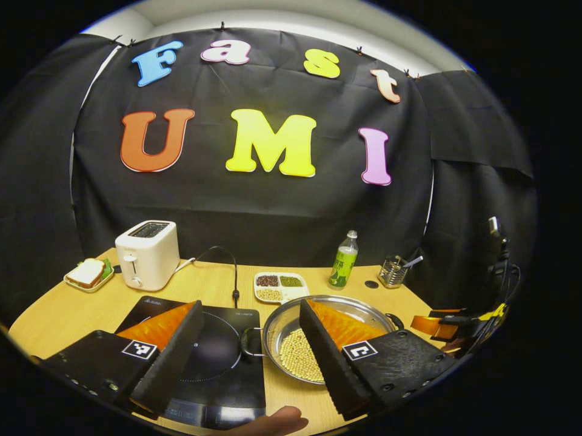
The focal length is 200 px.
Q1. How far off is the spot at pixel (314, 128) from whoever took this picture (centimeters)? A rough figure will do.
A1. approx. 70 cm

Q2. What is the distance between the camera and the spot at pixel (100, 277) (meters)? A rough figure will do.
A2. approx. 0.30 m

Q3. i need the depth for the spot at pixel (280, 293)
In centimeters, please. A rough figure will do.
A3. approx. 47 cm

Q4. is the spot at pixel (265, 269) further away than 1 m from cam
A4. no

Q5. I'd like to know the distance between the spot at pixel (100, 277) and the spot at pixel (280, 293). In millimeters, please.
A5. approx. 505 mm

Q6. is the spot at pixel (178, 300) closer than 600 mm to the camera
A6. yes

